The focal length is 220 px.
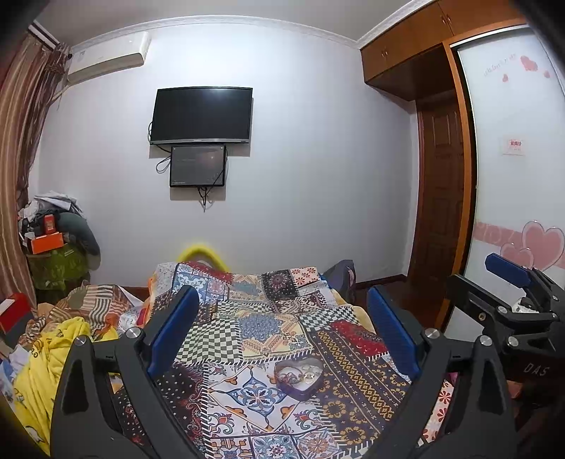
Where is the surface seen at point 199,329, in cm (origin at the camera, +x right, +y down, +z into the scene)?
(-24.3, 29.7, 54.6)

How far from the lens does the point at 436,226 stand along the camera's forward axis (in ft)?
5.643

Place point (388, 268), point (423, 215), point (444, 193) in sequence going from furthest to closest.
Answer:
point (388, 268)
point (423, 215)
point (444, 193)

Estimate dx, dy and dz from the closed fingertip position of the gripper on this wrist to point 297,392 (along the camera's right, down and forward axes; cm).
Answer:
(2.6, 26.8, 18.4)

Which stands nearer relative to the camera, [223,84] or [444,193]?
[223,84]

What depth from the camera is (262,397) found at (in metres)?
0.320

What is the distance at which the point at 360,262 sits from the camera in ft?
6.540

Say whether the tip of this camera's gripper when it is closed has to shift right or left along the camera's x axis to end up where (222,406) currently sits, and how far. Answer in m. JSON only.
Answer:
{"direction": "left", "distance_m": 0.103}

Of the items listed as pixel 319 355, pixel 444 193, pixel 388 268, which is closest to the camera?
pixel 319 355

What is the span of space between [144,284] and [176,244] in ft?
1.553

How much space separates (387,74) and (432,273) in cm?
190.9

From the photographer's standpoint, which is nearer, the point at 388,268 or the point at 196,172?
the point at 196,172

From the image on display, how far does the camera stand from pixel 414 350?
0.213 feet

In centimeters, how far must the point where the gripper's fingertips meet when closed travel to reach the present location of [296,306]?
76.4

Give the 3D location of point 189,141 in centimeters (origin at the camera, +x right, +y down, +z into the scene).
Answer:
(-64.8, -59.4, 132.5)

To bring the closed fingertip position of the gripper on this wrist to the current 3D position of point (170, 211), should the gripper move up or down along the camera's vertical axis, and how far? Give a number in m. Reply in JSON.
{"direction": "up", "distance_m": 0.151}

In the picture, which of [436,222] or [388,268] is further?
[388,268]

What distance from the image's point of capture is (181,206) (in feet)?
4.781

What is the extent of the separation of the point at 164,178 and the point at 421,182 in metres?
2.349

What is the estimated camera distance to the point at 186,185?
4.544 ft

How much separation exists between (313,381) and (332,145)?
5.604 feet

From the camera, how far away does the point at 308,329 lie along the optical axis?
0.543 meters

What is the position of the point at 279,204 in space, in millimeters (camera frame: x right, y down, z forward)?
(-27, -176, 1663)

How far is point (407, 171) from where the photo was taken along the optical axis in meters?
1.976

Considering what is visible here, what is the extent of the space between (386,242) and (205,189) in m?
1.772

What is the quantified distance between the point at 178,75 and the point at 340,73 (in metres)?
1.409

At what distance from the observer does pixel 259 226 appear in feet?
5.403
